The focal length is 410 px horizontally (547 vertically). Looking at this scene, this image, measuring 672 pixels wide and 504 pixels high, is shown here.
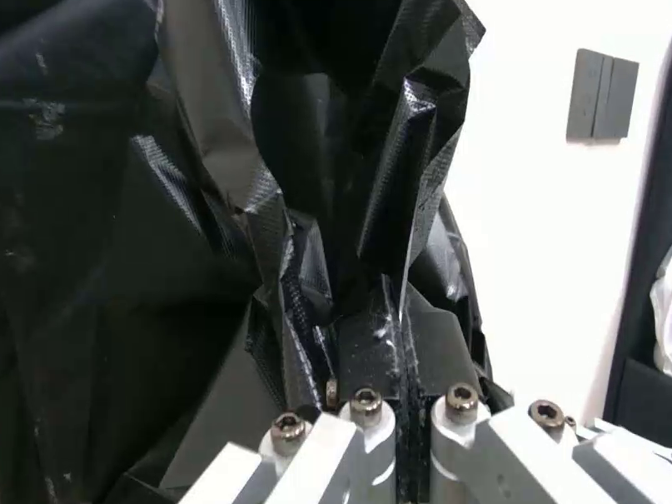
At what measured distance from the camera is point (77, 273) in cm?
25.4

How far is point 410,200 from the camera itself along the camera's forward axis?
12.5cm

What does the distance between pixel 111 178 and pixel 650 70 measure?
0.770 meters

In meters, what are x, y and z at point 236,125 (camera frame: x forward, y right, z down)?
(0.129, -0.031, -0.029)

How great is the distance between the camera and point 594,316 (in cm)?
70.1

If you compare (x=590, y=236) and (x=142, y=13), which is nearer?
(x=142, y=13)

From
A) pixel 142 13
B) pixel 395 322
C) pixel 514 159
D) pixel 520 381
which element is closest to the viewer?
pixel 395 322

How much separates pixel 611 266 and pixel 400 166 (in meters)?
0.755

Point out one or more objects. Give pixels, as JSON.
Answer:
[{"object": "film", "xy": [296, 218]}]

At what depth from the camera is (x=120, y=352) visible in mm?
249

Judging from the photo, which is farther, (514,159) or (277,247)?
(514,159)

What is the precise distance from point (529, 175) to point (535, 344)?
0.684 ft

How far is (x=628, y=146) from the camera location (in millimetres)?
646

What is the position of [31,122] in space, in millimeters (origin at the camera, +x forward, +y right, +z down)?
(230, -164, -53)

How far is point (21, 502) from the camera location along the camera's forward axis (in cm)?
27.4

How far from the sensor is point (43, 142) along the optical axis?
234mm

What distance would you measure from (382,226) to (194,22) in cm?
7.6

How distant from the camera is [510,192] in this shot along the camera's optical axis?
503mm
